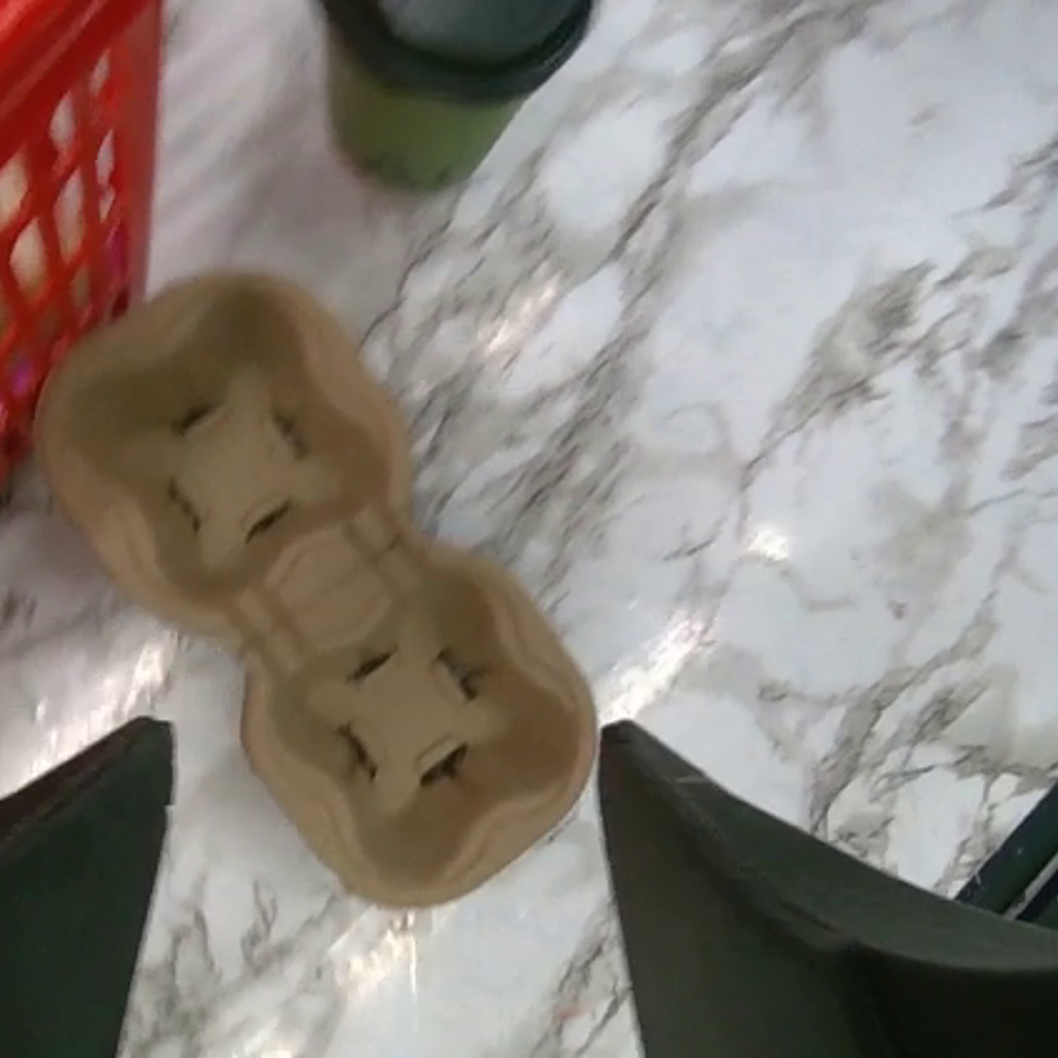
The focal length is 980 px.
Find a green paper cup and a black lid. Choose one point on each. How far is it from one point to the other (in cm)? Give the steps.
Green paper cup: at (421, 113), depth ≈ 30.0 cm
Black lid: at (453, 48), depth ≈ 27.8 cm
Gap across the image ≈ 1.2 cm
Depth gap = 30.0 - 27.8 = 2.2 cm
Straight-line distance = sqrt(gap across the image^2 + depth gap^2) = sqrt(1.2^2 + 2.2^2) = 2.5 cm
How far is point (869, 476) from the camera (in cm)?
42.2
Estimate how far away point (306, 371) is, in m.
0.321
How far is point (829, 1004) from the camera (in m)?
0.065
